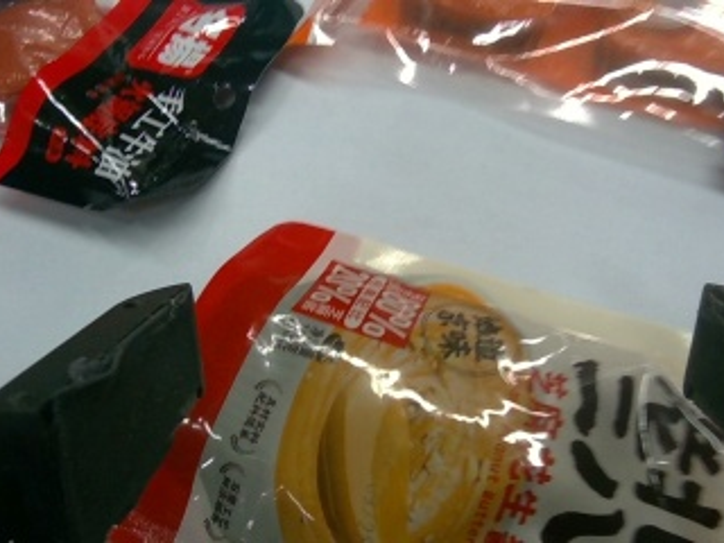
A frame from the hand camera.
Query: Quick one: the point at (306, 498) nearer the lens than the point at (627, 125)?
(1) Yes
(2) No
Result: (1)
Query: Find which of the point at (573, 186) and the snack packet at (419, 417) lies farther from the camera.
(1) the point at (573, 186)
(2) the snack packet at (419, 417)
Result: (1)
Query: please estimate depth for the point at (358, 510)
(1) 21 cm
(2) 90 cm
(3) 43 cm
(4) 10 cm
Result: (4)
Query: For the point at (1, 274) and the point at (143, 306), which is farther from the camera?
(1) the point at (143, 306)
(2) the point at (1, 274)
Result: (2)
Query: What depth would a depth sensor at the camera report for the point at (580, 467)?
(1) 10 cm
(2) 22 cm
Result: (1)
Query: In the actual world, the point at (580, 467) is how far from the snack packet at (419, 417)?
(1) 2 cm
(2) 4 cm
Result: (2)
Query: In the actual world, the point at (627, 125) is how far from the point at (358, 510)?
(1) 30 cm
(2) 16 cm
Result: (2)
